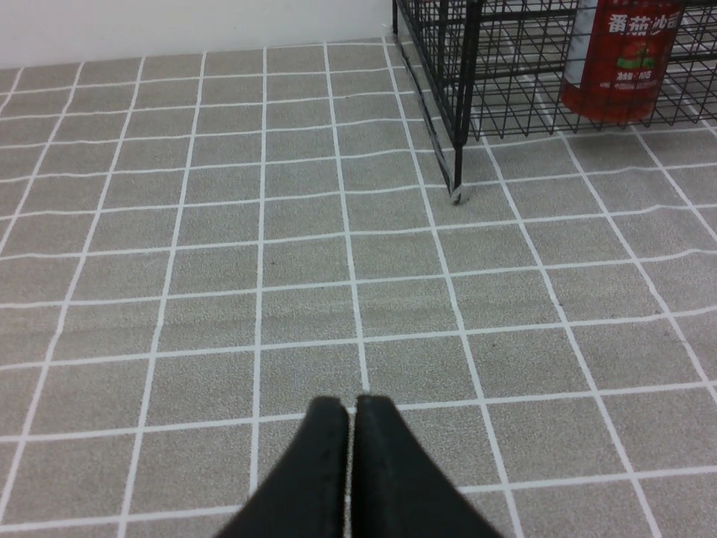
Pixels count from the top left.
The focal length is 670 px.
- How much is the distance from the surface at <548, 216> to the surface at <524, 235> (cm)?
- roughly 2.3 centimetres
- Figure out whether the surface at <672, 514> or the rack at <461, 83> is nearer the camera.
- the surface at <672, 514>
